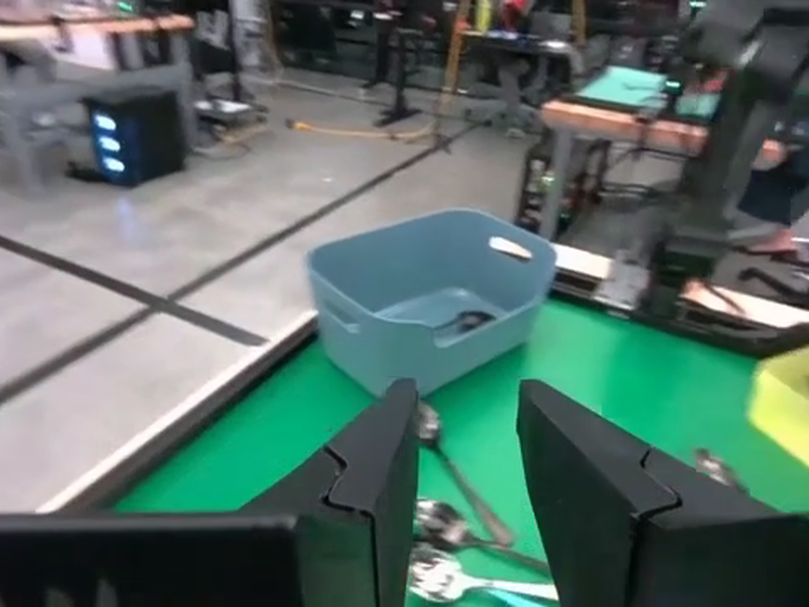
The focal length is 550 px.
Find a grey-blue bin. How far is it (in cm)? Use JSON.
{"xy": [418, 270], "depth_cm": 71.9}
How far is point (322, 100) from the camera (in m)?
4.98
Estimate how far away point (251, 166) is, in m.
3.47
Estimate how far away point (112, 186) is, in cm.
305.6
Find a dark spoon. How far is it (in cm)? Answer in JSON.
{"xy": [430, 424], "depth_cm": 52.7}
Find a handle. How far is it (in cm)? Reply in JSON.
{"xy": [501, 531], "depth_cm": 44.7}
